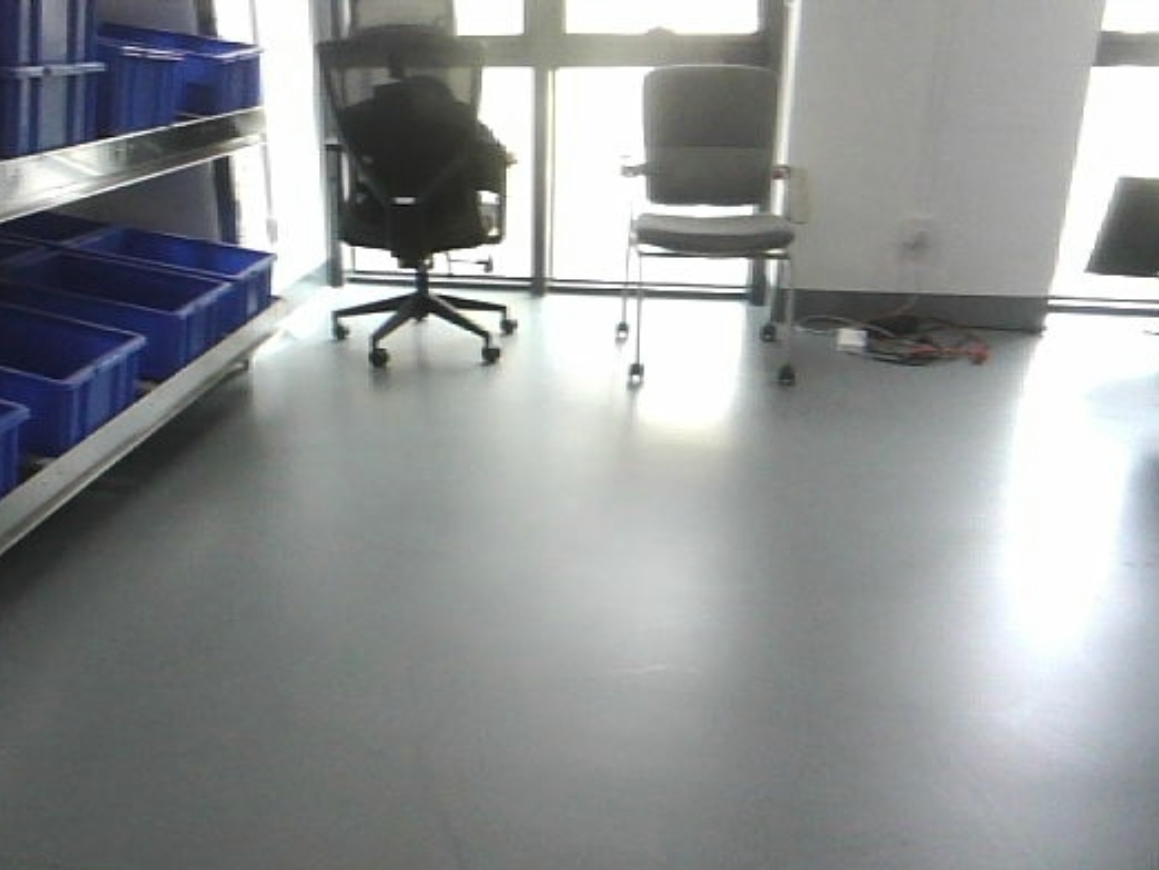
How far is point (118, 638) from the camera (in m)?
1.916
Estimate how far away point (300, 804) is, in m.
1.484
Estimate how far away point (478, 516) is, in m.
2.393
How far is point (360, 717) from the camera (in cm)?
169.3
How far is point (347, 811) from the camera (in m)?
1.473
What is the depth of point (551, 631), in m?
1.940
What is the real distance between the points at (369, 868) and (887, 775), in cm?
74.4
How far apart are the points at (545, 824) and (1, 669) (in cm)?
98.6
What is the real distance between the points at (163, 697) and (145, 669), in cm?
12.1
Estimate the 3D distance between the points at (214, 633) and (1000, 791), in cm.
125.4
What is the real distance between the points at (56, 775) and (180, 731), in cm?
18.6
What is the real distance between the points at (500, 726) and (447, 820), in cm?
23.7
